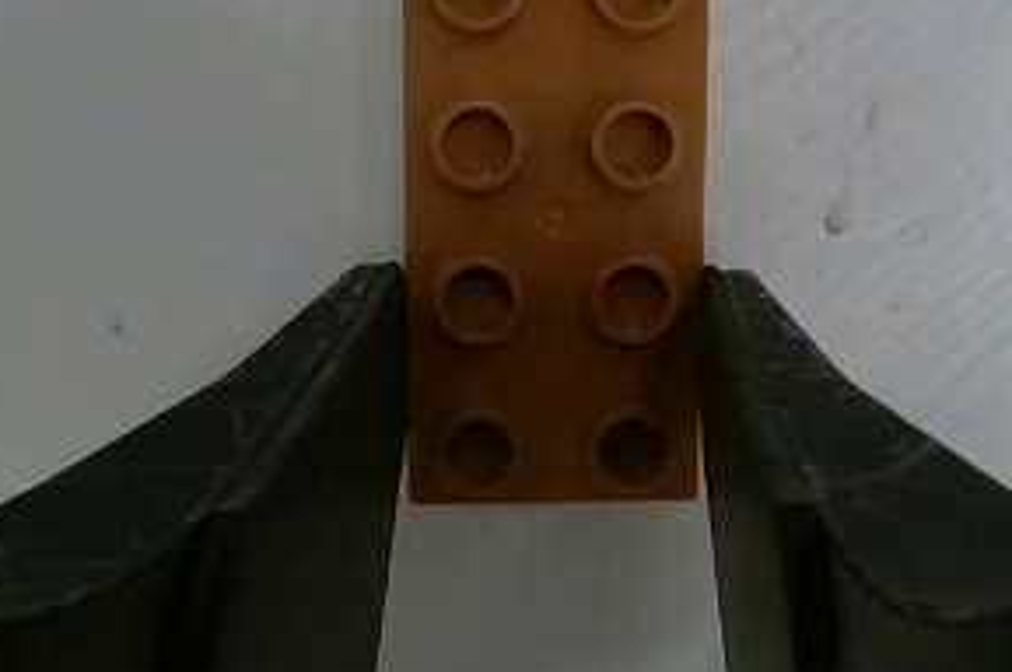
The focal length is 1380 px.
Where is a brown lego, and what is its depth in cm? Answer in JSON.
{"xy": [558, 22], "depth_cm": 14.2}
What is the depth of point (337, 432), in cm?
11.0
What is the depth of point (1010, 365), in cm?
15.9
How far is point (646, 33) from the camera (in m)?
0.14
